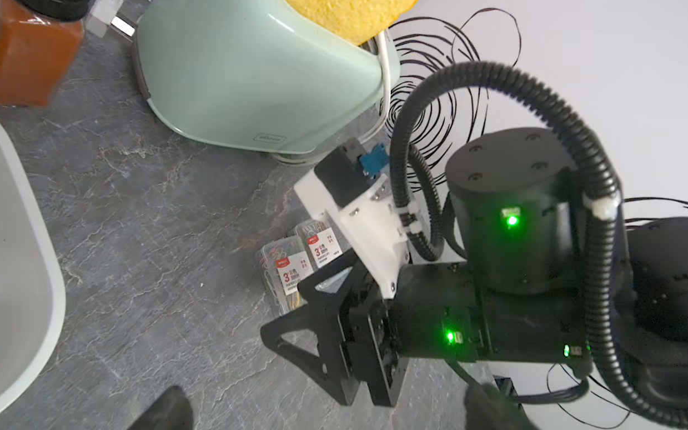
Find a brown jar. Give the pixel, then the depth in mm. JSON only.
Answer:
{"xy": [29, 25], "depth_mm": 195}

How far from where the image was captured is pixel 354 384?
0.245 meters

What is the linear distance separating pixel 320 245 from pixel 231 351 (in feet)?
0.458

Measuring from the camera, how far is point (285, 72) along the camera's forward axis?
0.298m

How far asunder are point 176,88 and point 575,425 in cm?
79.5

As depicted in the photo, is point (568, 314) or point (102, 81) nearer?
point (568, 314)

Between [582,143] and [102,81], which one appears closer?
[582,143]

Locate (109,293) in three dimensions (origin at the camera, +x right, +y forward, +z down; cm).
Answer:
(-16.7, 26.1, 5.1)

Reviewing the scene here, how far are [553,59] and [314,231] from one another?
19.44 inches

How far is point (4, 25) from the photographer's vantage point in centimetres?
19.1

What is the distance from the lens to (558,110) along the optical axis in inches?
5.65

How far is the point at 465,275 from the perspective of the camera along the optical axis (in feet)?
0.756

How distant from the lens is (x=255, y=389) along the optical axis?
1.067 feet

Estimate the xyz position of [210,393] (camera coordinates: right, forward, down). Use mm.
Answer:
(-105, 295, 129)

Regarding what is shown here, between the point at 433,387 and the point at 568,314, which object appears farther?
the point at 433,387

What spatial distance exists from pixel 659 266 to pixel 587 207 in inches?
2.82

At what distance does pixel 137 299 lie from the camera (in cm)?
27.5

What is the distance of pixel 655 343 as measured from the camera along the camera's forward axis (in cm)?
17.9
